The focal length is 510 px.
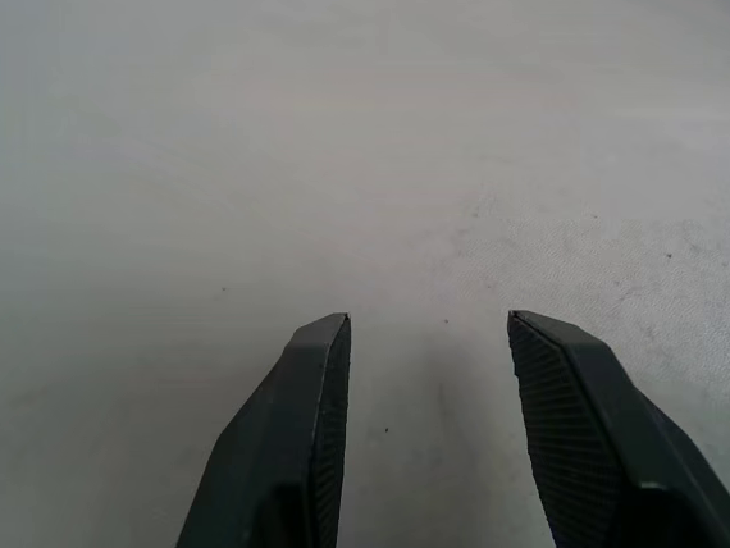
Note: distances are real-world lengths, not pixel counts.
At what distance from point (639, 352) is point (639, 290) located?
0.024 metres

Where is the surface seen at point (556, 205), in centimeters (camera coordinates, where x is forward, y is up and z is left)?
(17.6, 2.4, -6.7)

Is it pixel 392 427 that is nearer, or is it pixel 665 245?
pixel 392 427

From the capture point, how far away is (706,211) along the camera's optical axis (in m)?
0.183

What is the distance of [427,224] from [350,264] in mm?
31

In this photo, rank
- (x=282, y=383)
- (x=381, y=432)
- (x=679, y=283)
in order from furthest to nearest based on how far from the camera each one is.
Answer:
(x=679, y=283)
(x=381, y=432)
(x=282, y=383)

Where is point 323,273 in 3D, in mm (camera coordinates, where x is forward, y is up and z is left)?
(146, 0, 12)

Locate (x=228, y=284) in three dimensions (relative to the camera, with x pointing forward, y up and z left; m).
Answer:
(0.140, -0.003, 0.037)

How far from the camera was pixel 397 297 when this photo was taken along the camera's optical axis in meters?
0.144

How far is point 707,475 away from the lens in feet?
0.198

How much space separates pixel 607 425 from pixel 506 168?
138 millimetres

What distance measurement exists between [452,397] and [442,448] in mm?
15

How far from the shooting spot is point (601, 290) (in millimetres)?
153

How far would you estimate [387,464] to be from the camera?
10.7 centimetres

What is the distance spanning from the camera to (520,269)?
0.156 m

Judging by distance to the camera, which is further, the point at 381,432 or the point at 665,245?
the point at 665,245

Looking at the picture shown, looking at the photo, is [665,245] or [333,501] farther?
[665,245]

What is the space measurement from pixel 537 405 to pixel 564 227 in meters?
0.102

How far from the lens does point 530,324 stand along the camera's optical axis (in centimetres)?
9.2

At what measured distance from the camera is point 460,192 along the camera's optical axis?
0.575 ft

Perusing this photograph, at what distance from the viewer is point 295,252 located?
0.492ft

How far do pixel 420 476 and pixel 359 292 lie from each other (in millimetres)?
56

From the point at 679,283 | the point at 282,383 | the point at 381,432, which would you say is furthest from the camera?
the point at 679,283
